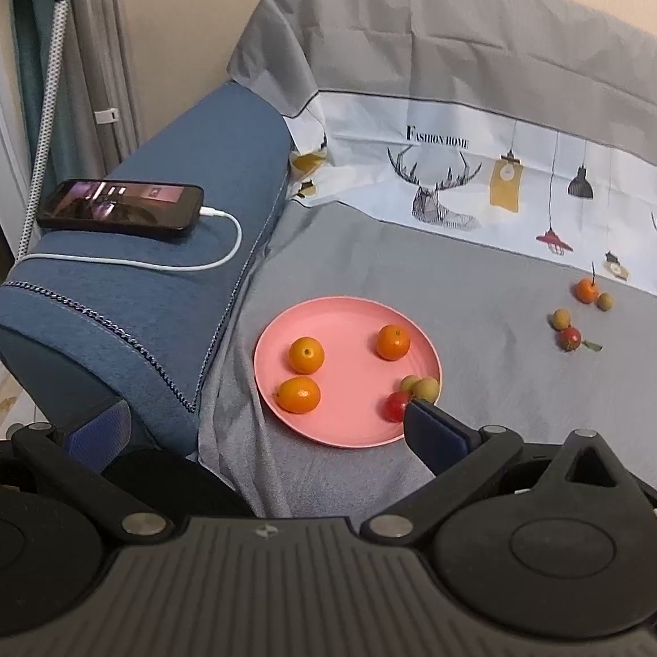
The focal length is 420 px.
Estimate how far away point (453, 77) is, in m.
0.645
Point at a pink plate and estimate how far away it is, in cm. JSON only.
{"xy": [354, 380], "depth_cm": 44.1}
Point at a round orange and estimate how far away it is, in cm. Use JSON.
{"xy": [307, 354], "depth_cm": 43.1}
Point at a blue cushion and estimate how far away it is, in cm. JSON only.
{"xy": [144, 331], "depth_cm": 32.0}
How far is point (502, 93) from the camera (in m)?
0.628
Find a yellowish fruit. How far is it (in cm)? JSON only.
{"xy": [562, 316], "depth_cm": 48.2}
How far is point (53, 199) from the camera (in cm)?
38.5
